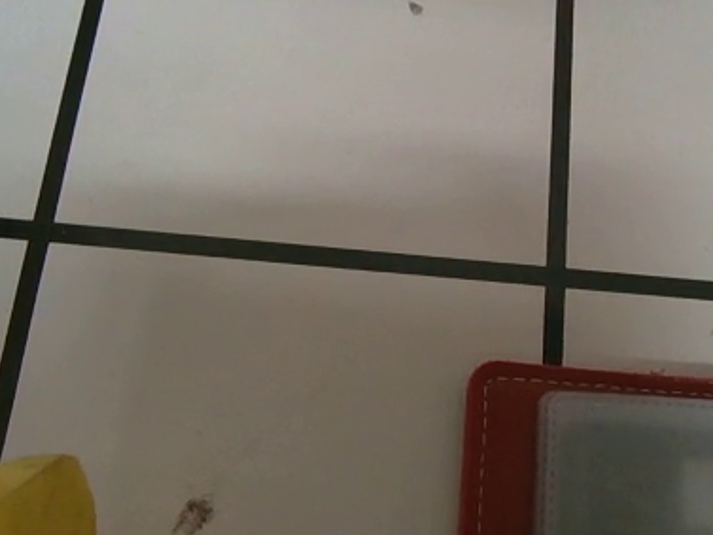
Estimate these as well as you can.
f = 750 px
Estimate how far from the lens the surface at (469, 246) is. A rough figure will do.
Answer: ~146 mm
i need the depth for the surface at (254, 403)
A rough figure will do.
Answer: ~142 mm
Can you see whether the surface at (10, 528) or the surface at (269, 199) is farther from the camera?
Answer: The surface at (269, 199)
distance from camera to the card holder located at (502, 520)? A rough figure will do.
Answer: ~135 mm
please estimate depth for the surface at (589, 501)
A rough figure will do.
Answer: ~134 mm
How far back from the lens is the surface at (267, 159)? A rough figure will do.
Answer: ~152 mm
